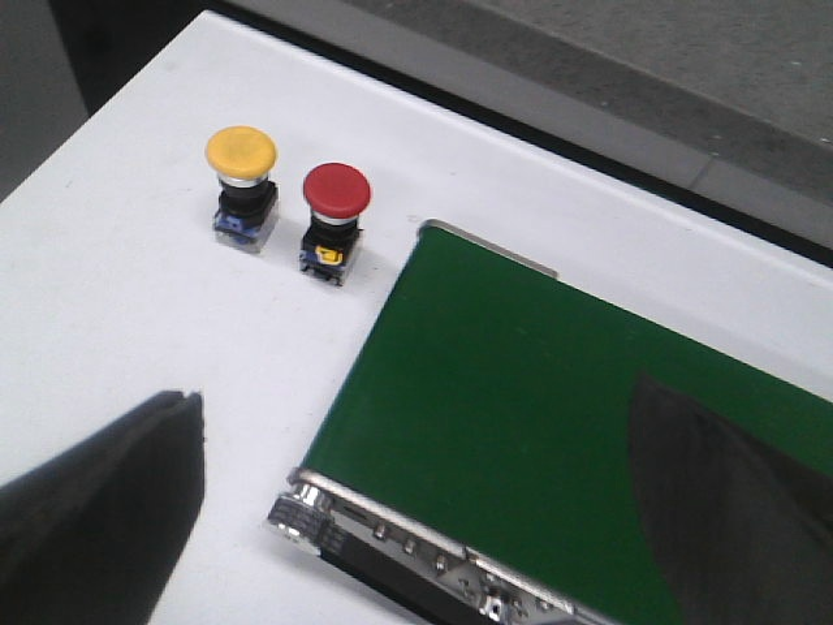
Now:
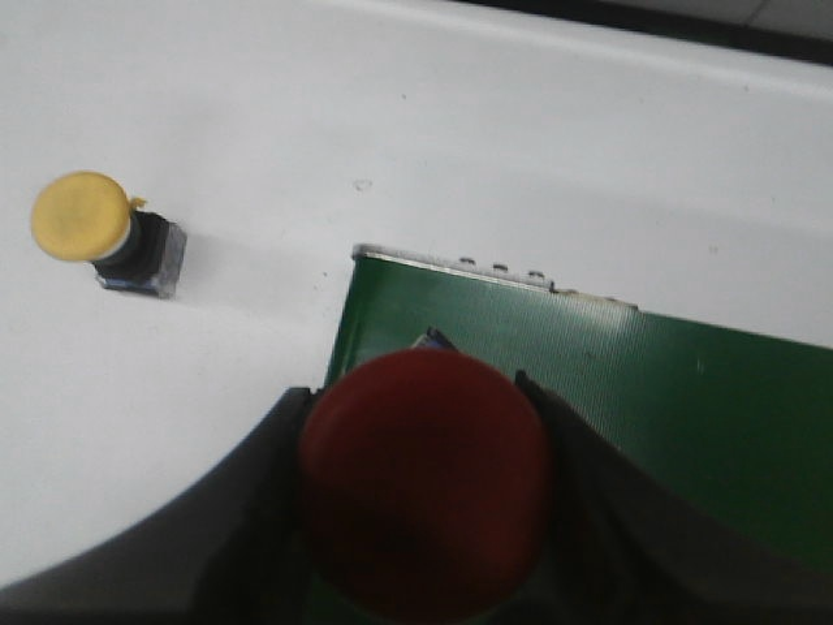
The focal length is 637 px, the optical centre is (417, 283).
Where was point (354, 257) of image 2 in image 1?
[420, 231]
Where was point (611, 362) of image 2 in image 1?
[591, 329]
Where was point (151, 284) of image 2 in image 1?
[252, 233]
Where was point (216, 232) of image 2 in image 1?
[301, 221]
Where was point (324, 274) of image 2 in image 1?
[375, 267]
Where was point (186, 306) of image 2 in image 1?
[267, 263]
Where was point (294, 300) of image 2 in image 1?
[349, 278]
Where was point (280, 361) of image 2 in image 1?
[329, 316]
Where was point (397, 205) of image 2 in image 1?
hidden
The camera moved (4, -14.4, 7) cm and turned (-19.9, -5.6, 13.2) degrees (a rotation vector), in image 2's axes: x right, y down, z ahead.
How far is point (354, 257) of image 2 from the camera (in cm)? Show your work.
In image 1: (420, 231)
Lens distortion: small
With the camera's turn undone = (420, 231) rotated by (19.9, 5.6, -13.2) degrees = (445, -14)
Disparity in y = -14 − 257 = -271 px
Pixels from centre = -14 − 283 = -297 px
Depth = (focal length × move down − pixels from centre × move ahead) / disparity = (637 × (-14.4) − (-297) × 7) / (-271) = (-9172.8 − (-2079)) / (-271) = -7093.8 / (-271) = 26.2 cm
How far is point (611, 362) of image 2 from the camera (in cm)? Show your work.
In image 1: (591, 329)
Lens distortion: small
With the camera's turn undone = (591, 329) rotated by (19.9, 5.6, -13.2) degrees = (650, 49)
Disparity in y = 49 − 362 = -313 px
Pixels from centre = 49 − 283 = -234 px
Depth = (focal length × move down − pixels from centre × move ahead) / disparity = (637 × (-14.4) − (-234) × 7) / (-313) = (-9172.8 − (-1638)) / (-313) = -7534.8 / (-313) = 24.1 cm
